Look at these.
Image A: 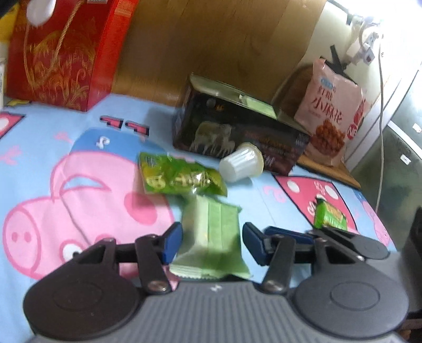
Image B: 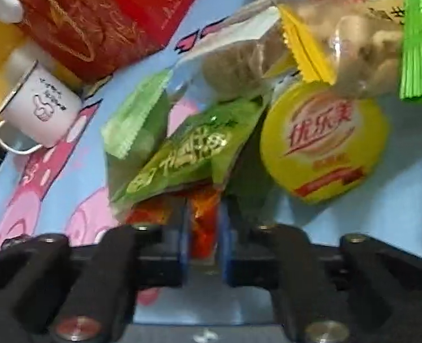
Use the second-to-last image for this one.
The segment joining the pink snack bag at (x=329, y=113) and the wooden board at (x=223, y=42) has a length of 287 mm.
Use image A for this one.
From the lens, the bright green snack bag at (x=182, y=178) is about 190 mm away.
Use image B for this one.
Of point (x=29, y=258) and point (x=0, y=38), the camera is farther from point (x=0, y=38).
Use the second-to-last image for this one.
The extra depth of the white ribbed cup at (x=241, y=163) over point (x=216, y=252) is 94 mm.
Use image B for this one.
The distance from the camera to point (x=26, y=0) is 425 mm.
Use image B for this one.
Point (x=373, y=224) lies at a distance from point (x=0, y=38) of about 539 mm.
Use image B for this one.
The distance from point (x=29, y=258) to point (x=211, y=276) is 96 mm.
